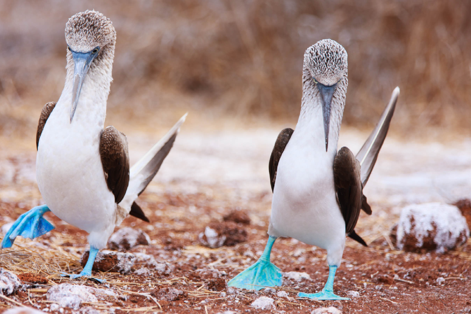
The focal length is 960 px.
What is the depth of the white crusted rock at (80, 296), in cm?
463.7
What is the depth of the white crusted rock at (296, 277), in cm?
640.6
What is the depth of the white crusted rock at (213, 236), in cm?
764.8
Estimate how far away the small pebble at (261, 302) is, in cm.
500.4
